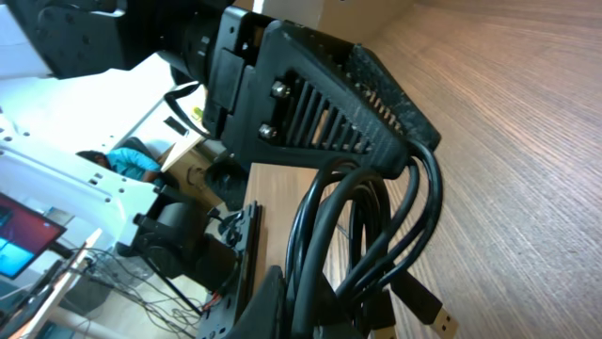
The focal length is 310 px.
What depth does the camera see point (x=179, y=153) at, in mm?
2315mm
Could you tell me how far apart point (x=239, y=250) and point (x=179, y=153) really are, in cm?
205.1cm
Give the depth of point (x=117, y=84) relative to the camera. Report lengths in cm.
254.9cm
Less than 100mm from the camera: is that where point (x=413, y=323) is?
no
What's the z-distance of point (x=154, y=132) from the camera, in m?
2.633m
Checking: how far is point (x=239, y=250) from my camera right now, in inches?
17.6in
